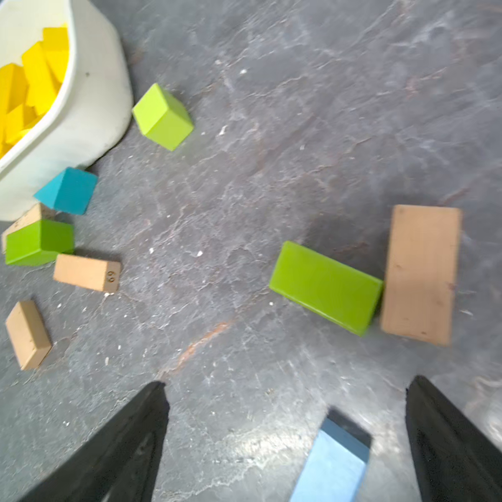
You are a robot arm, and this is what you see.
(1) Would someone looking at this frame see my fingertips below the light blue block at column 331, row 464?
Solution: No.
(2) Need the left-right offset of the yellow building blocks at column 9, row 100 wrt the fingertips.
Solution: Left 290 millimeters.
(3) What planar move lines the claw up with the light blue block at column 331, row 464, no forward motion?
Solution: Right 26 millimeters; down 86 millimeters.
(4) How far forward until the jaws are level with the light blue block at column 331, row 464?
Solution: About 26 millimeters.
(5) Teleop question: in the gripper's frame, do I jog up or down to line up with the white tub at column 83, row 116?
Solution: Up.
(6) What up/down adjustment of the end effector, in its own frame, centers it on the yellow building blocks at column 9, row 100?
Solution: Up 81 millimeters.
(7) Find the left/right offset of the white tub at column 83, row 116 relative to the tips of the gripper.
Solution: Left 168 millimeters.
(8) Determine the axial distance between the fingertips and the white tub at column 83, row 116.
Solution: About 189 millimeters.
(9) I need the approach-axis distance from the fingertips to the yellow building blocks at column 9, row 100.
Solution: About 261 millimeters.
